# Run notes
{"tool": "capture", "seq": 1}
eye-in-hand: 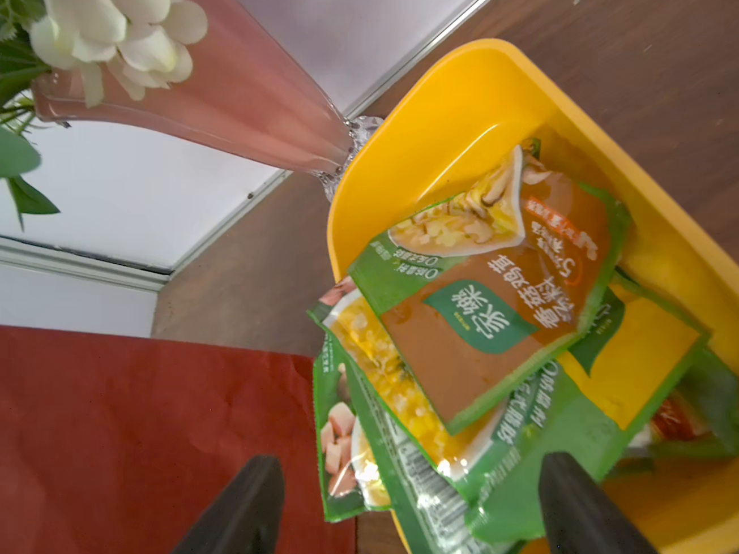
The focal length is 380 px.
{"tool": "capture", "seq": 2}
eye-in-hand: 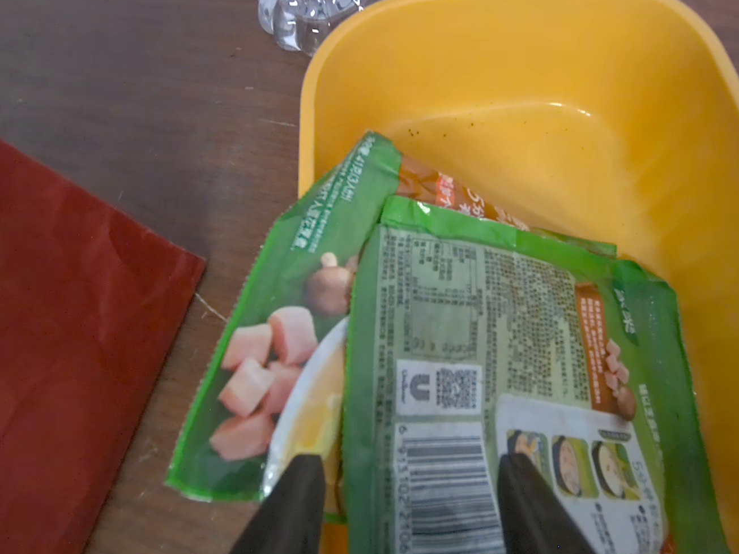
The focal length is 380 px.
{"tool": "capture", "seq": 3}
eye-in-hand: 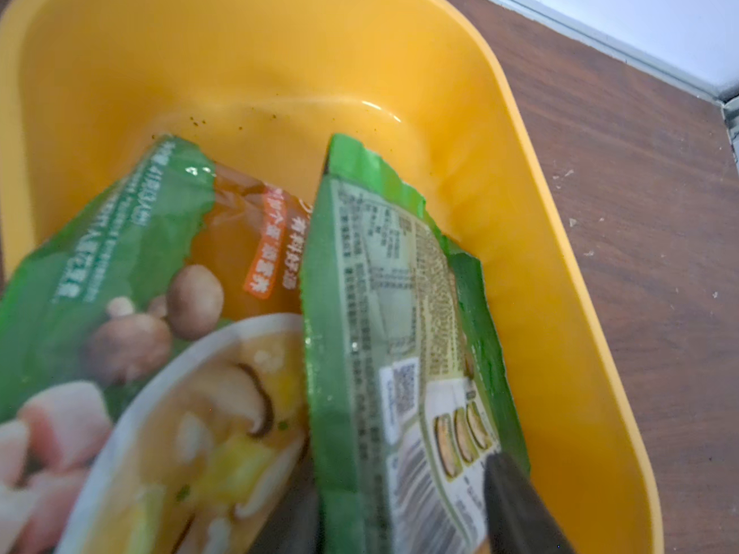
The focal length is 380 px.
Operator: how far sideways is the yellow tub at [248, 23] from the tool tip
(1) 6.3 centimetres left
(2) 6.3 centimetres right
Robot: (1) 6.3 centimetres left
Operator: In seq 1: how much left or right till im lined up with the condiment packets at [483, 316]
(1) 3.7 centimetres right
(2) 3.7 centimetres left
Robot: (1) 3.7 centimetres right
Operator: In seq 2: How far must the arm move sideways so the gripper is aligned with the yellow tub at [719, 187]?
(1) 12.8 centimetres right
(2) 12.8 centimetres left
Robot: (1) 12.8 centimetres right
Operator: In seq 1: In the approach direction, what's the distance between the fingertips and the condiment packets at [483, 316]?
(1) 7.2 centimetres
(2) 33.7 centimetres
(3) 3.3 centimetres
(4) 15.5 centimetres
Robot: (1) 7.2 centimetres
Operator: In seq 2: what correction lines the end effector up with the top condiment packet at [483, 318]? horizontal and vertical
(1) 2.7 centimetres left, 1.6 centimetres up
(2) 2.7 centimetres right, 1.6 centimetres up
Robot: (2) 2.7 centimetres right, 1.6 centimetres up
